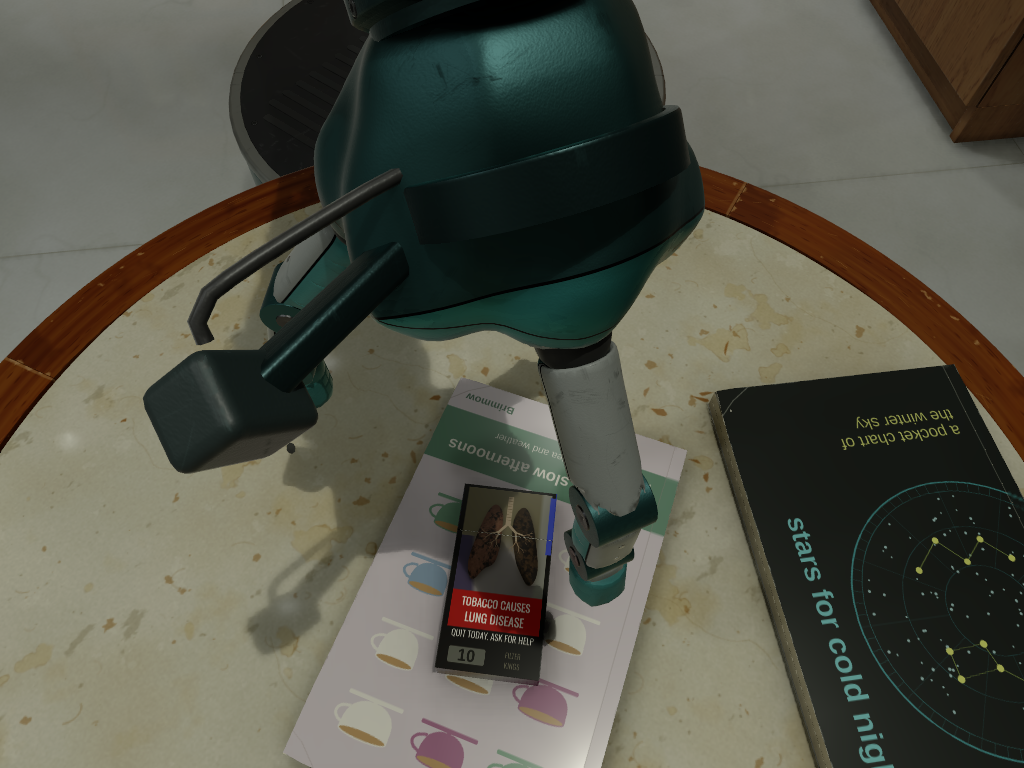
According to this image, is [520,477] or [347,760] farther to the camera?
[520,477]

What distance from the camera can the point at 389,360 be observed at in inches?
16.88

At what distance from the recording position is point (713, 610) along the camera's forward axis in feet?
1.169

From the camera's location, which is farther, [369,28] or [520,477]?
[520,477]

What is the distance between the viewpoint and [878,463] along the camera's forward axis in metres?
0.380

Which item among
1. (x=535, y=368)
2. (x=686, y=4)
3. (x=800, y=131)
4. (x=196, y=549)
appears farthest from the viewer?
(x=686, y=4)

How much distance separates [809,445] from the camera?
38.5 centimetres

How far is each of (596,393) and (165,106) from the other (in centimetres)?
130.0

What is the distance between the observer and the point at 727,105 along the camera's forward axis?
1239 mm

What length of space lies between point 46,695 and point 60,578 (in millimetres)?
55

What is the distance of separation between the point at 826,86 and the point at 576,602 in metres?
1.223

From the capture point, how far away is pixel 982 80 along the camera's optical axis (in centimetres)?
109.2

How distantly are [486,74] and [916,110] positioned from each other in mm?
1362

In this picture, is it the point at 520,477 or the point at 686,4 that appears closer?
the point at 520,477

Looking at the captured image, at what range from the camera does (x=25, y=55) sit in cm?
129.5

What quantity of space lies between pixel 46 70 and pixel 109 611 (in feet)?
4.230

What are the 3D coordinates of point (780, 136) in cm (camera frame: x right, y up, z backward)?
(44.2, 40.8, -120.1)

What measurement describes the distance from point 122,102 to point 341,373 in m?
1.090

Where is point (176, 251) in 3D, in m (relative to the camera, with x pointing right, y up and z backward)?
(-0.216, 0.085, -0.470)

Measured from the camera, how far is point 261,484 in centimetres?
38.8

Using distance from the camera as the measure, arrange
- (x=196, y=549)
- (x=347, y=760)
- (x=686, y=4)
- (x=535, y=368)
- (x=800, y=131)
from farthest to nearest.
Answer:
(x=686, y=4) > (x=800, y=131) > (x=535, y=368) > (x=196, y=549) > (x=347, y=760)

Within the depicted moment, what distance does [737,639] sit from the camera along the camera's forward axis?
0.349 meters

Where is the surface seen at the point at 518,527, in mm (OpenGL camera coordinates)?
(3, -69, -351)
